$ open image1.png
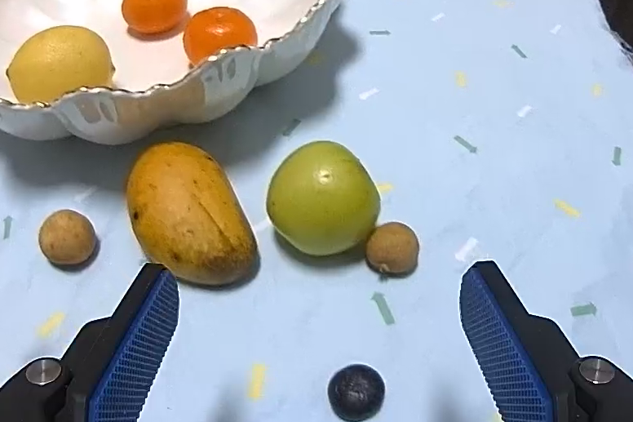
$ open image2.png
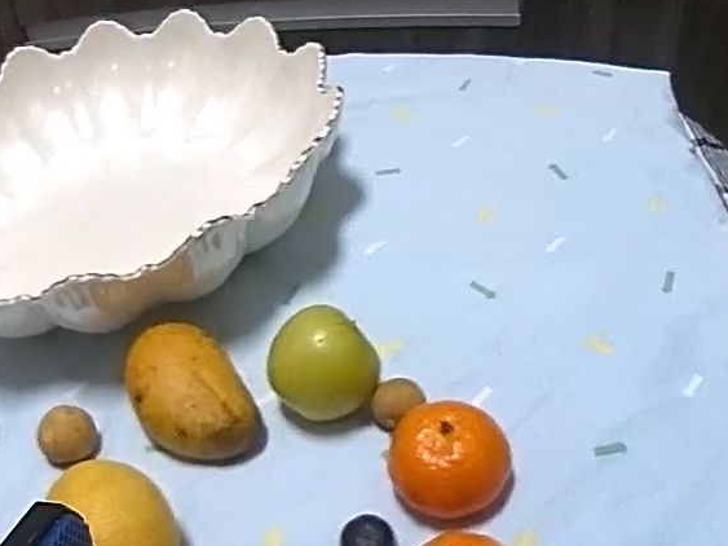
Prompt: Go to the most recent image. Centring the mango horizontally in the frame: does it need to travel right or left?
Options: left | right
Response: right

